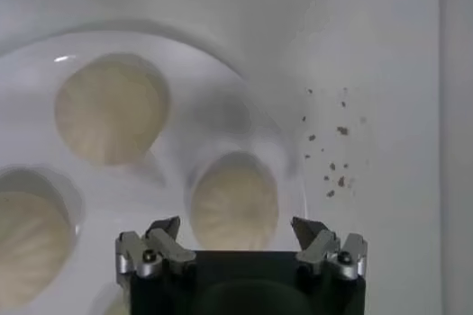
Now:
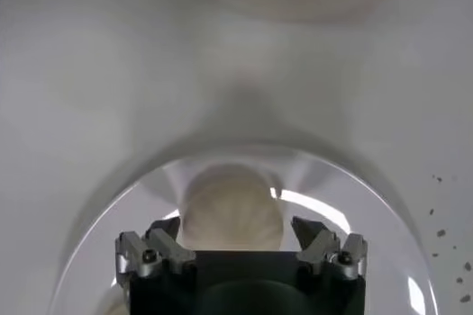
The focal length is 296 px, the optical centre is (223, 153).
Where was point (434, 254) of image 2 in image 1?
[307, 155]
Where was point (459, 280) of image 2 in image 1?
[326, 178]
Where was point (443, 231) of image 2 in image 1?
[314, 136]
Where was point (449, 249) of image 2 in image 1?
[318, 152]
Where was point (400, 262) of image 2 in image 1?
[277, 161]
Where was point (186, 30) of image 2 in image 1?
out of view
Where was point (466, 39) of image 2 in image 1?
out of view
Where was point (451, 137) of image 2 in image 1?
[319, 55]
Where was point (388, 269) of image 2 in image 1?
[267, 168]
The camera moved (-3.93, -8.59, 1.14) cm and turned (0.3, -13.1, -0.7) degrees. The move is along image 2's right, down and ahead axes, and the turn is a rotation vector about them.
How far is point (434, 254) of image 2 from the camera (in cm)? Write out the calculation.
In image 1: (307, 155)
Lens distortion: small
Corrected for the turn = (307, 155) rotated by (-0.3, 13.1, 0.7) degrees = (387, 158)
Disparity in y = 158 - 254 = -96 px
Pixels from centre = 158 - 153 = 5 px
Depth = (focal length * move down - pixels from centre * move ahead) / disparity = (296 * (-8.59) - 5 * 1.14) / (-96) = (-2542.64 - 5.7) / (-96) = -2548.34 / (-96) = 26.5 cm
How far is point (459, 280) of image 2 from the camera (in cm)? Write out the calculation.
In image 1: (326, 178)
Lens distortion: small
Corrected for the turn = (326, 178) rotated by (-0.3, 13.1, 0.7) degrees = (410, 184)
Disparity in y = 184 - 280 = -96 px
Pixels from centre = 184 - 153 = 31 px
Depth = (focal length * move down - pixels from centre * move ahead) / disparity = (296 * (-8.59) - 31 * 1.14) / (-96) = (-2542.64 - 35.34) / (-96) = -2577.98 / (-96) = 26.9 cm
